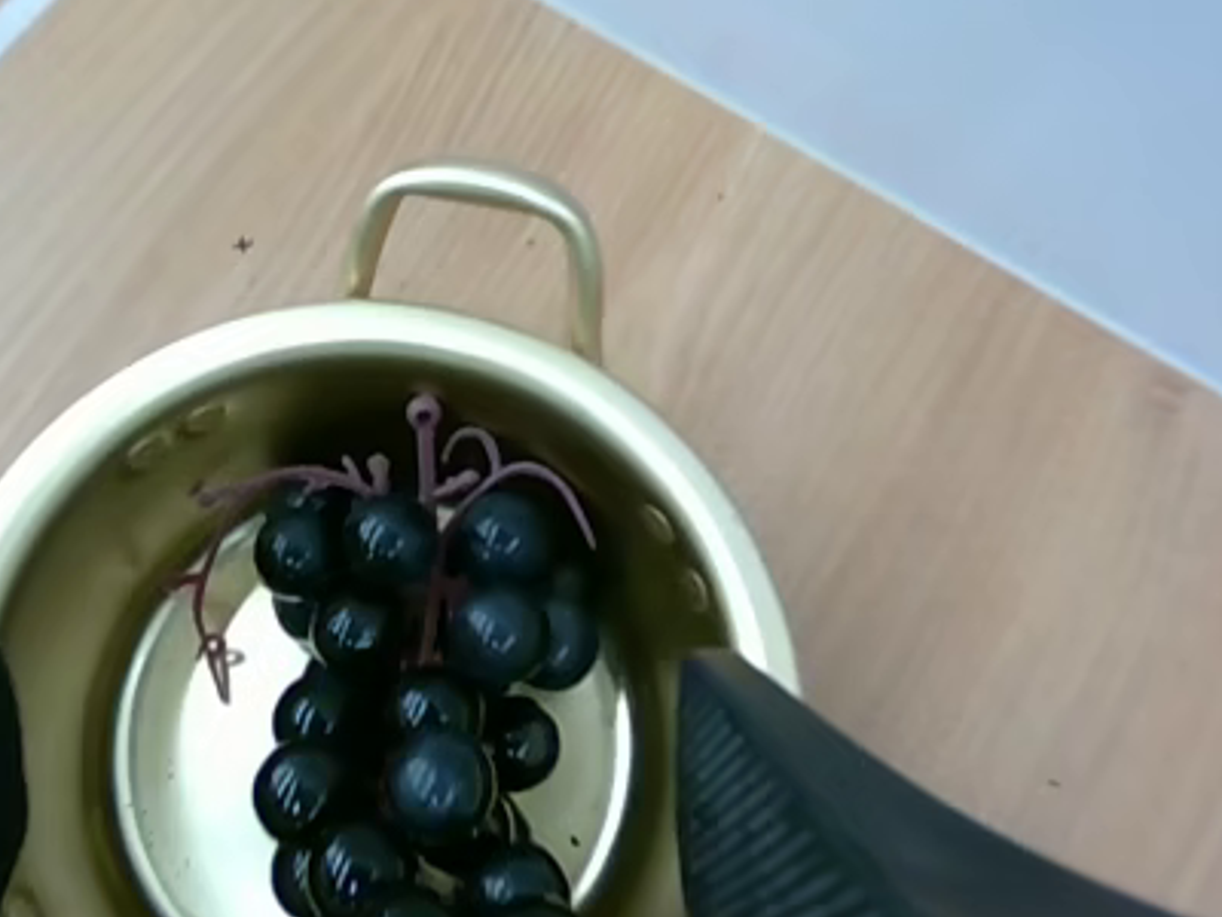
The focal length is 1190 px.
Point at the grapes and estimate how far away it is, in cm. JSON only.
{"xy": [410, 780], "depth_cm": 22.0}
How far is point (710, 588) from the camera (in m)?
0.232
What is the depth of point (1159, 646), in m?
0.296
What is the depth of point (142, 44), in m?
0.355
